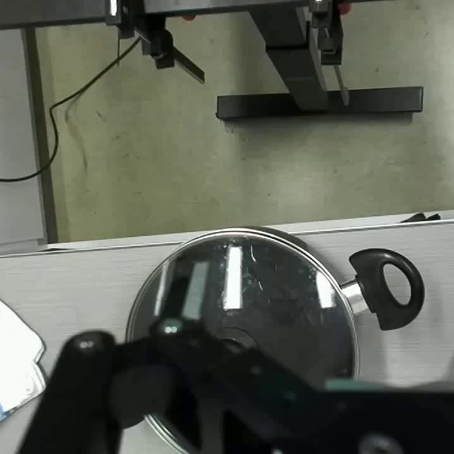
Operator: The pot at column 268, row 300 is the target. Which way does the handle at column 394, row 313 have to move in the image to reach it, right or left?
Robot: left
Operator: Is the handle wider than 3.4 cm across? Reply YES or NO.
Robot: YES
